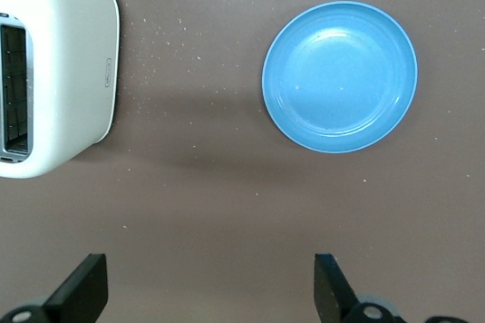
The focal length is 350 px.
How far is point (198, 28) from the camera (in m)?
0.473
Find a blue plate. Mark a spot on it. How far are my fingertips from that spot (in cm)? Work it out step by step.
Where the fingertips would meet: at (212, 261), depth ≈ 16.4 cm
Blue plate: at (339, 77), depth ≈ 47.1 cm
Ahead = object depth - fingertip depth = 47.1 - 16.4 = 30.7 cm
Right of the fingertips ≈ 15.2 cm
Down from the fingertips ≈ -13.0 cm
Straight-line distance = √(ahead² + right² + down²) = √(30.7² + 15.2² + (-13.0)²) = 36.6 cm
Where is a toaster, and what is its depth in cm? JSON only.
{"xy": [68, 61], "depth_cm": 35.3}
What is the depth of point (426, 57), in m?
0.465
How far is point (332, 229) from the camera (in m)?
0.542
